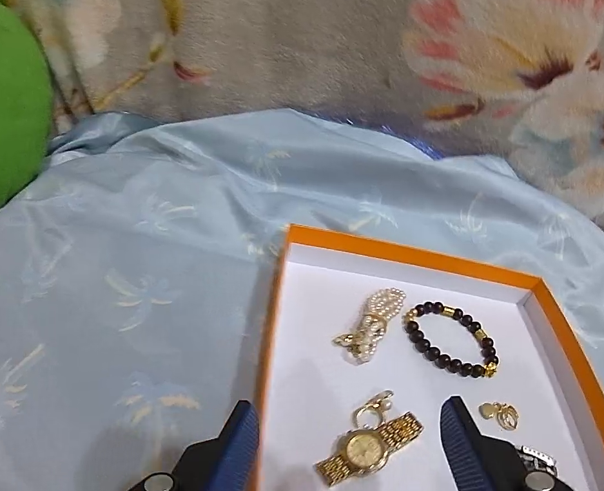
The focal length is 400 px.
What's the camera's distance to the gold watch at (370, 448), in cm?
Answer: 16.4 cm
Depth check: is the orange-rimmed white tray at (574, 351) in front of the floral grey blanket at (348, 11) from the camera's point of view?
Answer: yes
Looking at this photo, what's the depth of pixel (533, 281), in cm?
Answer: 28.0 cm
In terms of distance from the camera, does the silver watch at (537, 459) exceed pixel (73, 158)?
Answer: no
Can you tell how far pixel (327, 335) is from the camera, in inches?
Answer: 9.1 in
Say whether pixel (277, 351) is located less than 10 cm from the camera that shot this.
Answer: no
